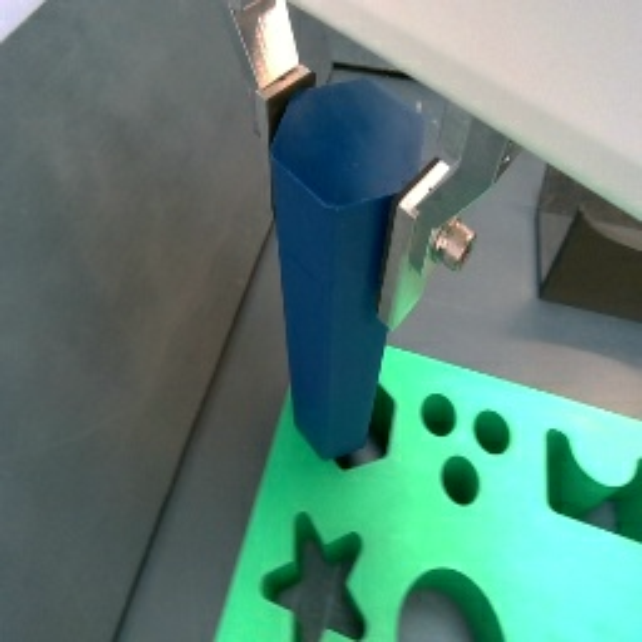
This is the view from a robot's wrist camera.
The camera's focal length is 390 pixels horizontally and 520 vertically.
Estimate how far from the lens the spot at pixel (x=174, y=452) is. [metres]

0.281 m

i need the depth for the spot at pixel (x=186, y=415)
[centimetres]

29.3 cm

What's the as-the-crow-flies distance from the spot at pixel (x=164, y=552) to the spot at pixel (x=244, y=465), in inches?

2.7 in

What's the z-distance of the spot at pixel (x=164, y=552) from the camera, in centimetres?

26.2 cm

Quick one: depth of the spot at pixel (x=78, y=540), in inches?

9.0 in

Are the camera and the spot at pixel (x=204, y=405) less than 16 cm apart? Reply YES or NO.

NO

